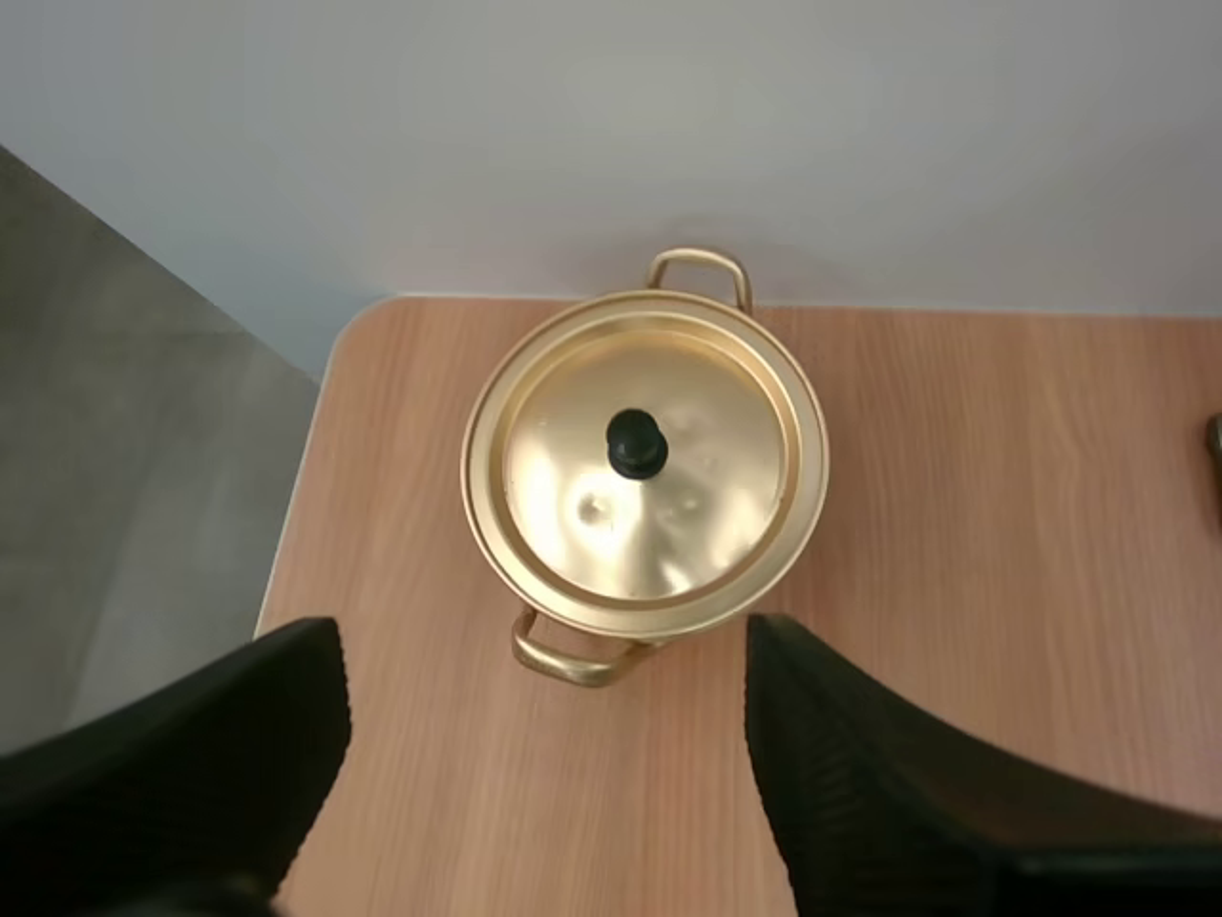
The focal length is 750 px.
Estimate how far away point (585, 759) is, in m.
0.373
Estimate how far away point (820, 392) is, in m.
0.425
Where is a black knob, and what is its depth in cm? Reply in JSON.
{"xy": [638, 449], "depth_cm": 32.4}
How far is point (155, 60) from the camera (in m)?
0.321
